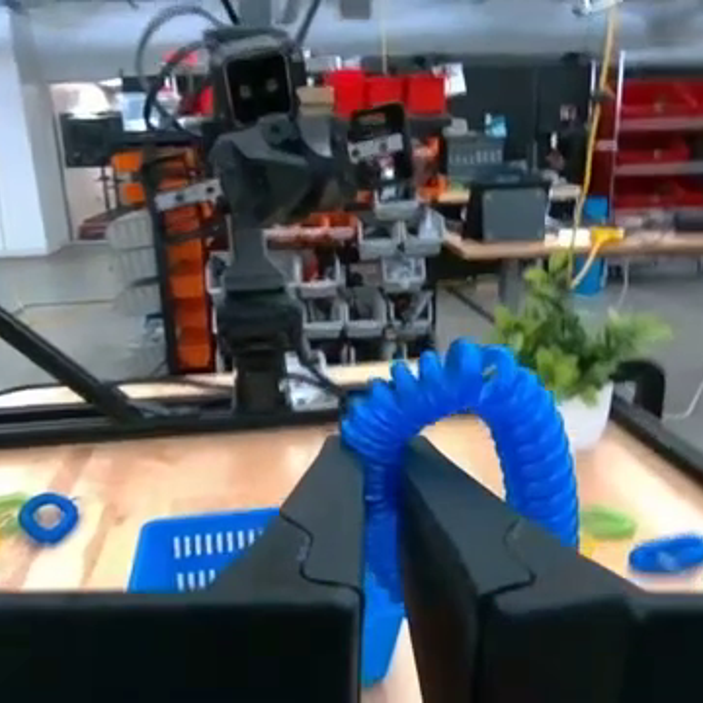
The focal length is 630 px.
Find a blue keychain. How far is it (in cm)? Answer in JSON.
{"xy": [47, 536], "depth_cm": 48.3}
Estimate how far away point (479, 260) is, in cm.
232.8
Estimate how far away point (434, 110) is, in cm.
213.3
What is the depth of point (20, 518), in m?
0.496
